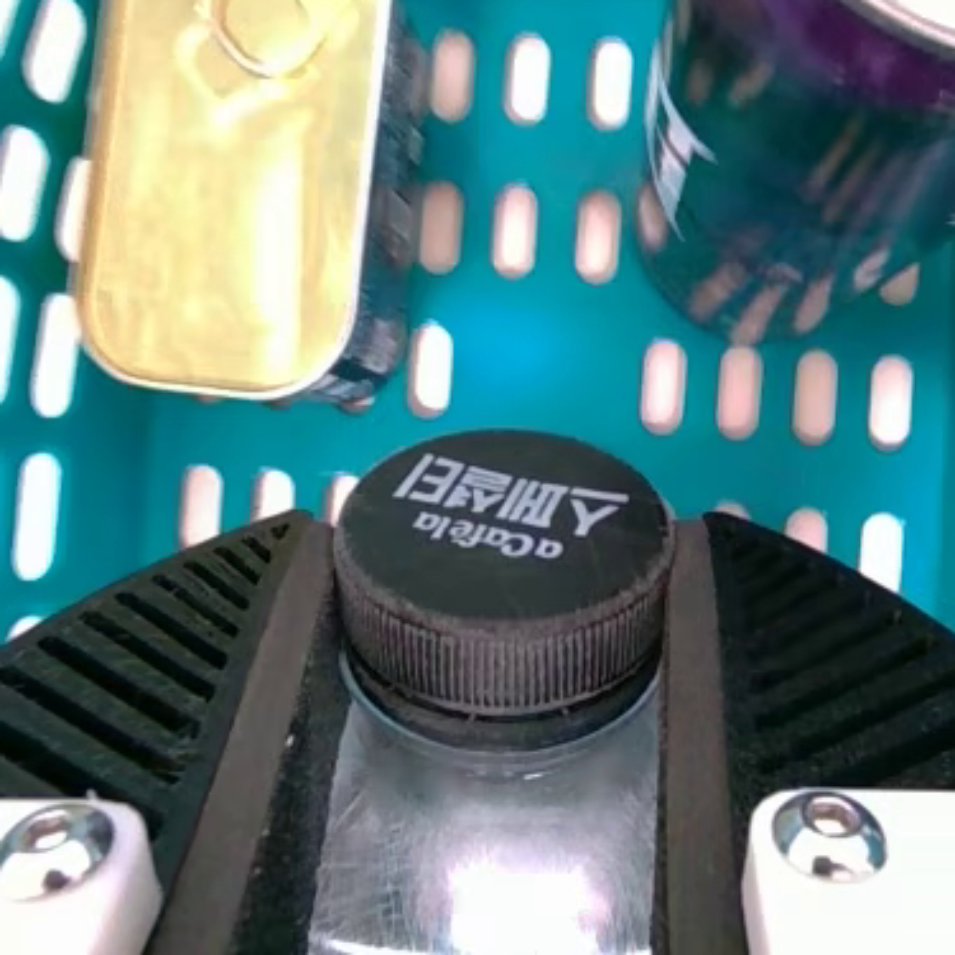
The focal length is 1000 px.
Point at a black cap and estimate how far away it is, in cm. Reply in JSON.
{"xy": [505, 556], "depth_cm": 10.8}
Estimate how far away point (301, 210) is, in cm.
19.3
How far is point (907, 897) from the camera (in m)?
0.063
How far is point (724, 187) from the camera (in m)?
0.138
